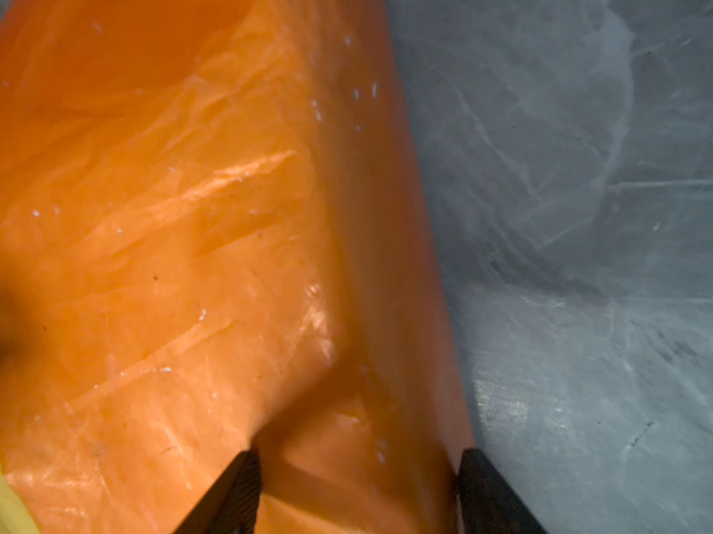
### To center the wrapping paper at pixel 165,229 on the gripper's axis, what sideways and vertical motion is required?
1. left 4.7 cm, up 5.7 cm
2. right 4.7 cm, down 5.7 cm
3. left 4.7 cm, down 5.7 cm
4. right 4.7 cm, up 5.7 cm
1

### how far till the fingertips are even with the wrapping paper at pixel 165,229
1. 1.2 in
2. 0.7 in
2

